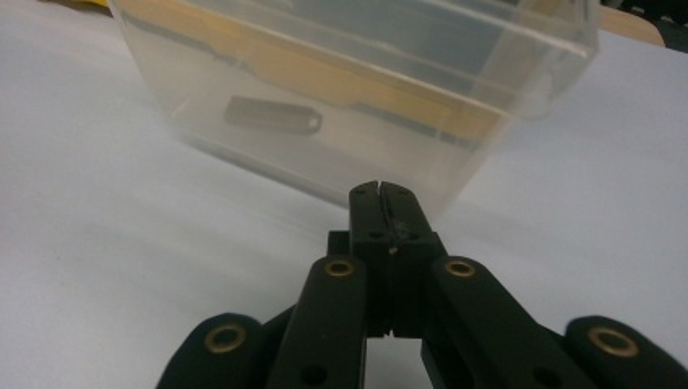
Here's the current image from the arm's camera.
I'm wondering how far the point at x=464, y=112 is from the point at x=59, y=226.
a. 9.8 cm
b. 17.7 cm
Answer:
b.
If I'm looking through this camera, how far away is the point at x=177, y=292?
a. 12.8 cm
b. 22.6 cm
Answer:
a.
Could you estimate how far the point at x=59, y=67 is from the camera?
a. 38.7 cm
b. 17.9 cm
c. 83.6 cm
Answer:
b.
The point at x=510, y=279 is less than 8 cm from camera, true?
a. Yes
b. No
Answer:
b.
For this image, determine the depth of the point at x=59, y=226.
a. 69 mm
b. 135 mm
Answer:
b.
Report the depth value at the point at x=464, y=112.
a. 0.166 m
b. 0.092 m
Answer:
a.
